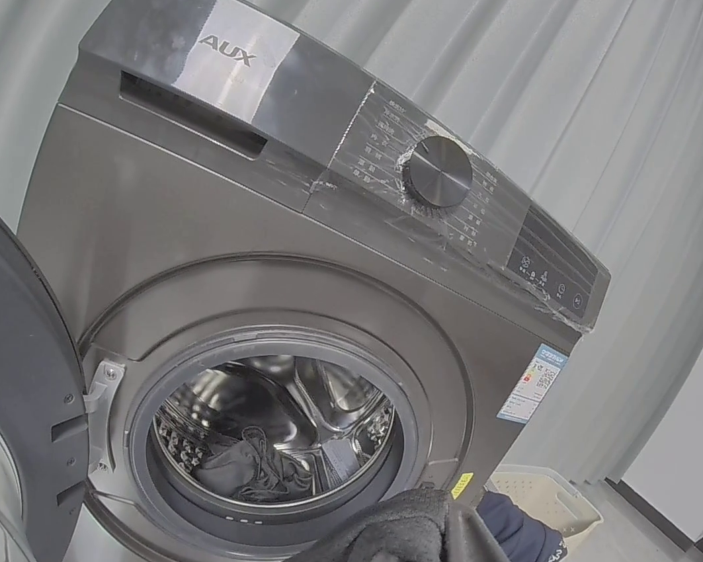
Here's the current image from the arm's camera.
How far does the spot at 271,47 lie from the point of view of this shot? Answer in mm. 233 mm.
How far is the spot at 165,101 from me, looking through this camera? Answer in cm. 23.2 cm.
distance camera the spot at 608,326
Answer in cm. 114.1 cm.
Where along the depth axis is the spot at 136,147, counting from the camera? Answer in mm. 234 mm.
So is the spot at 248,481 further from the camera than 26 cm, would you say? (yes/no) Yes.
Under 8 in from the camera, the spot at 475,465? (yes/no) No.
